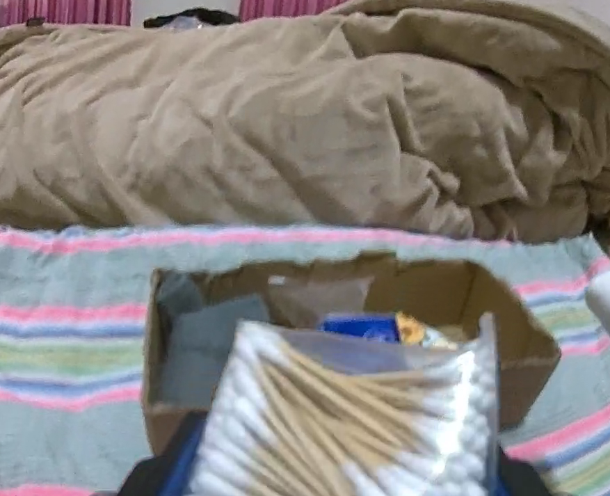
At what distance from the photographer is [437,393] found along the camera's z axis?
0.085 metres

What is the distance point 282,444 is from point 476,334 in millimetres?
288

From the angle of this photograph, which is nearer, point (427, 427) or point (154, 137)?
point (427, 427)

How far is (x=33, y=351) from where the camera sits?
0.288 meters

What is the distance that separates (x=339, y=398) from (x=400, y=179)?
38.5 centimetres

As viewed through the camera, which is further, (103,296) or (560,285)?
(560,285)

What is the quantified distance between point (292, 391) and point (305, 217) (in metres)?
0.365

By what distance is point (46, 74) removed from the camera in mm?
499

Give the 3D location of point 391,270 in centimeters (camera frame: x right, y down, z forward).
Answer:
(6.6, 1.7, 32.0)

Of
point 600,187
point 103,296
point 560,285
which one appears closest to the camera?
point 103,296

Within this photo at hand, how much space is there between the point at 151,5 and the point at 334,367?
2.880 m

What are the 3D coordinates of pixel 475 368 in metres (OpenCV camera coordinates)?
(0.038, 0.026, 0.087)

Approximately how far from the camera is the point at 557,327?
398 millimetres

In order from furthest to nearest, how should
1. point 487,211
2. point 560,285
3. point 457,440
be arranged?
point 487,211, point 560,285, point 457,440

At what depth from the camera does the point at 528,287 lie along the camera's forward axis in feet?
1.399

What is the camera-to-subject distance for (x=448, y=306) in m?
0.345

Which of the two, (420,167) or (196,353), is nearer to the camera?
(196,353)

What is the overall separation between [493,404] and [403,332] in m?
0.222

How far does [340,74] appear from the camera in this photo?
46.9 centimetres

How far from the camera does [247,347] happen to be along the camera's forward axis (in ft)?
0.353

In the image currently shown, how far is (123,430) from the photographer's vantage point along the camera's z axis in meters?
0.238

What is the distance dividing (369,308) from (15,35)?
29.72 inches

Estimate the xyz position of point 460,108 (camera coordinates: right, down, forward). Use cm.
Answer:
(17.7, -16.8, 45.7)
